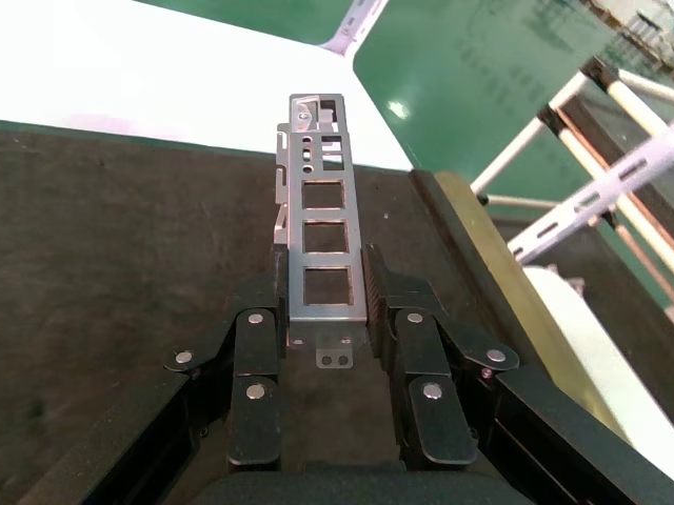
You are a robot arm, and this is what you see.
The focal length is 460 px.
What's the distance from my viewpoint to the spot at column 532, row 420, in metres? 0.095 metres.
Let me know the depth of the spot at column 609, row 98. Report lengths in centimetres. 93.6 centimetres.
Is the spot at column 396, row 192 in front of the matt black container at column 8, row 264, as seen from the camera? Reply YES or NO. NO.
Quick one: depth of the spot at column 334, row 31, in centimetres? 74.1 centimetres.
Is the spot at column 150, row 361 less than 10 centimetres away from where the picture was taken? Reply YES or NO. NO.
